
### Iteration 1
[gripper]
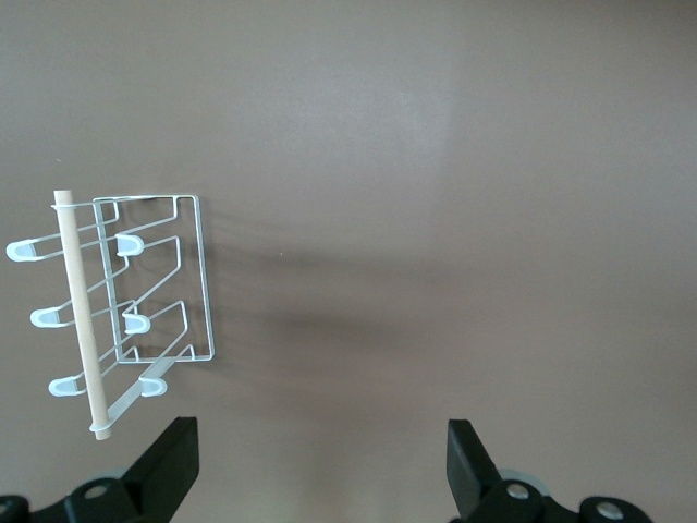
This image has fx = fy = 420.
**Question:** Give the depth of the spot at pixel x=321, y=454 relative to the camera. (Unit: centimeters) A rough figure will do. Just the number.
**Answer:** 63

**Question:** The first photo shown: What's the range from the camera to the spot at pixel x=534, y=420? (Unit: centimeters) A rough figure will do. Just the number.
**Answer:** 62

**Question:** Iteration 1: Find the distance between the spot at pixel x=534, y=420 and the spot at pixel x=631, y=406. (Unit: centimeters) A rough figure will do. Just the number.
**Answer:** 14


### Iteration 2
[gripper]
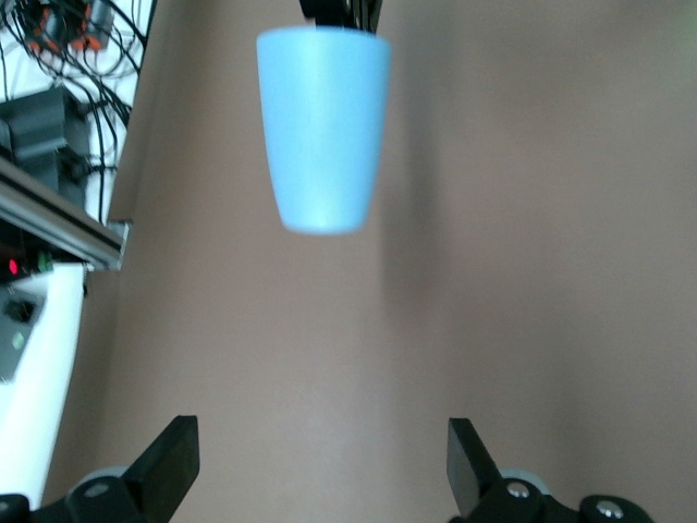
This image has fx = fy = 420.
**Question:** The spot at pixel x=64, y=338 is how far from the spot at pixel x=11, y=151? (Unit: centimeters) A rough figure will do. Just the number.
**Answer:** 30

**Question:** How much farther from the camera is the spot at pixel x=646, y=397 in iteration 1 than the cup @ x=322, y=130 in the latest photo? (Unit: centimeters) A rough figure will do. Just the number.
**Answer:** 35


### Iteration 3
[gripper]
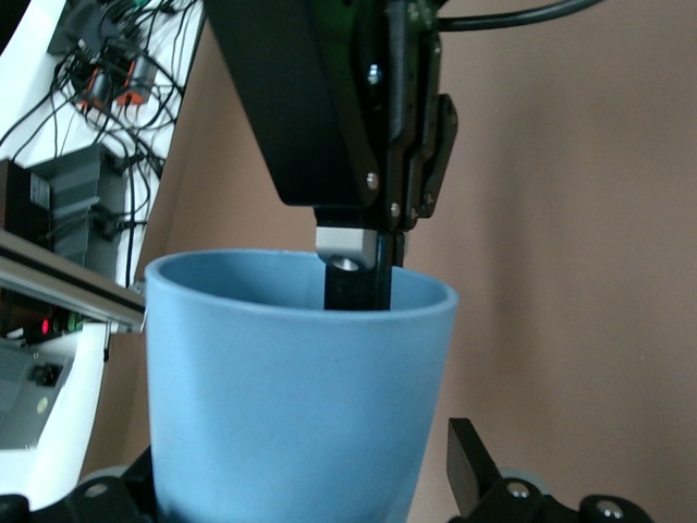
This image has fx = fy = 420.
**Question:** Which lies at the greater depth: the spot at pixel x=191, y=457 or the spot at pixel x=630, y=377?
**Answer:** spot at pixel x=630, y=377

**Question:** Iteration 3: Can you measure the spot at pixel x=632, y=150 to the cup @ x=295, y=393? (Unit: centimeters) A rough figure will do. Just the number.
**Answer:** 57

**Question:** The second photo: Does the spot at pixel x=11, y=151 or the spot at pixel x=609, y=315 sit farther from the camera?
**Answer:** spot at pixel x=11, y=151

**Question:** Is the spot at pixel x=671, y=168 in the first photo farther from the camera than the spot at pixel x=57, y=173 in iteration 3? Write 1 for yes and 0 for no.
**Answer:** 0

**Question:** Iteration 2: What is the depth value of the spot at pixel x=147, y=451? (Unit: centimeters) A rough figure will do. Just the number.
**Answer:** 12

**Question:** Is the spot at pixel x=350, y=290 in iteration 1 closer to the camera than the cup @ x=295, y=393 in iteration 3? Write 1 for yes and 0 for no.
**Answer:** 0

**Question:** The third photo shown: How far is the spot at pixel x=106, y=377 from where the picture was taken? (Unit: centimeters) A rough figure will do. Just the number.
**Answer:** 55

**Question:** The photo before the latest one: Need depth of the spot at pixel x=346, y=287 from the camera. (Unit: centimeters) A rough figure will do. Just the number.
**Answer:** 55

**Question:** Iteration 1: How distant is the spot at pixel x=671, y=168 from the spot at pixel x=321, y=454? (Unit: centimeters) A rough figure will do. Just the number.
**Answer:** 62

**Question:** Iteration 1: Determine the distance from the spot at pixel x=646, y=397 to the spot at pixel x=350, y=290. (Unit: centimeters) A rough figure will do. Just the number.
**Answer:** 47

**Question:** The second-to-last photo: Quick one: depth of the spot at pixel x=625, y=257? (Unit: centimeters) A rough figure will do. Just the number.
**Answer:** 54

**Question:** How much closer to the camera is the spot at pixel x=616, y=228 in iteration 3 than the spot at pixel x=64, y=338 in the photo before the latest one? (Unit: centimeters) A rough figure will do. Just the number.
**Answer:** 8

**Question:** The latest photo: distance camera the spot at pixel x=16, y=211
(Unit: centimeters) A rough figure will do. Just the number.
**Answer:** 59

